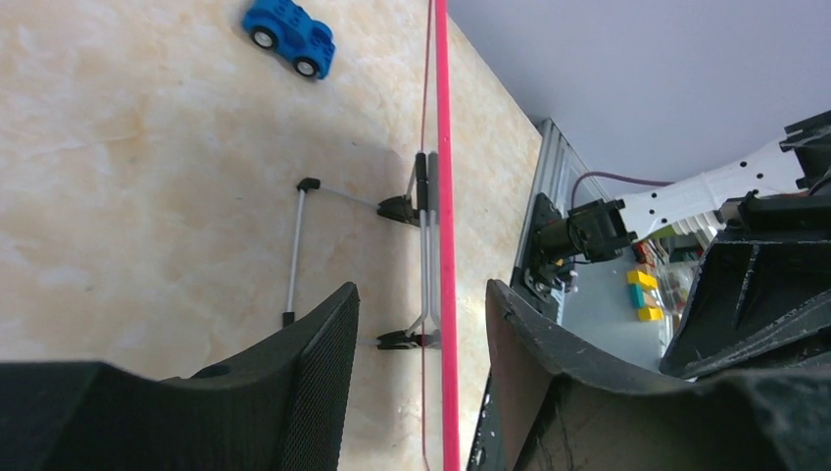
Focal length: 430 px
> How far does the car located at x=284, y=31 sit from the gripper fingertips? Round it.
roughly 38 centimetres
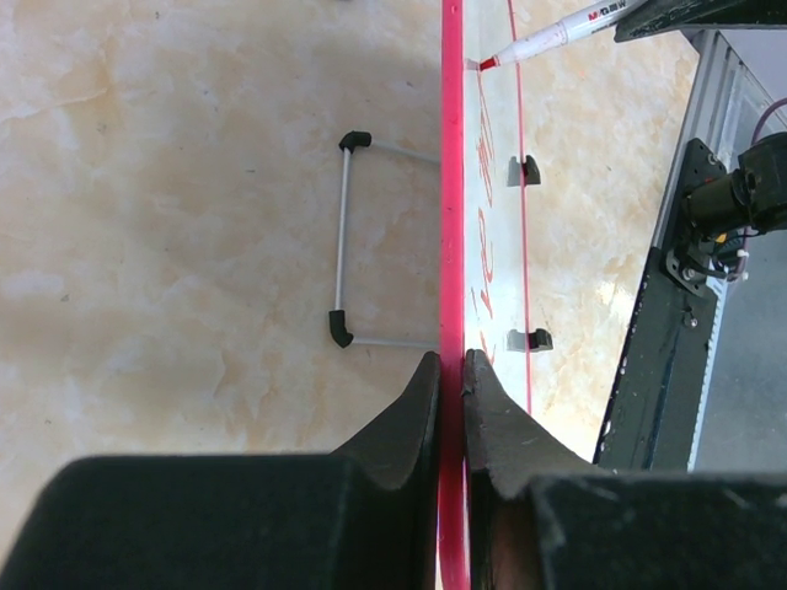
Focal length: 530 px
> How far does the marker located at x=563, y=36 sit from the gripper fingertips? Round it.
roughly 14 centimetres
